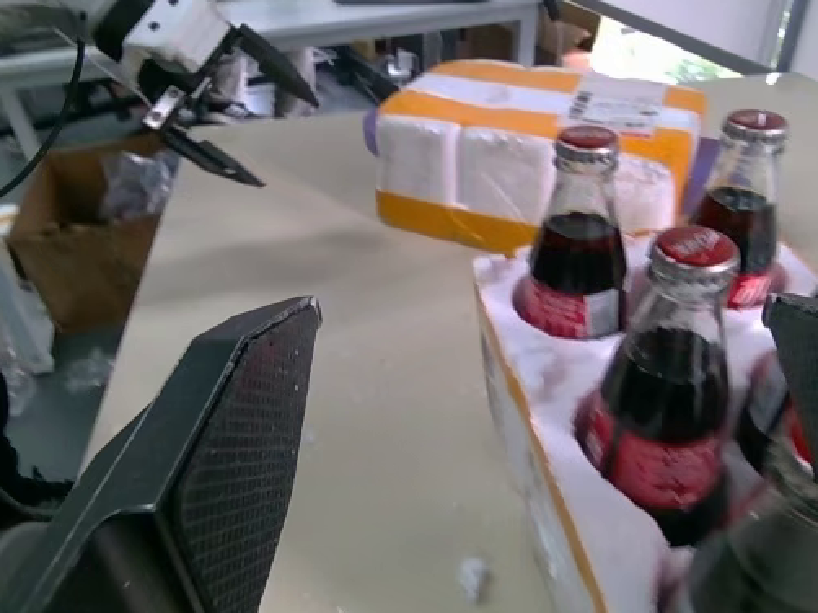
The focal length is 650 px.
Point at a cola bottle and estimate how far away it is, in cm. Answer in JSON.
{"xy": [571, 295], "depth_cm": 29.4}
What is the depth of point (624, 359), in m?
0.23
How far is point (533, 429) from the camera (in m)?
0.26
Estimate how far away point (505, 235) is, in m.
0.51
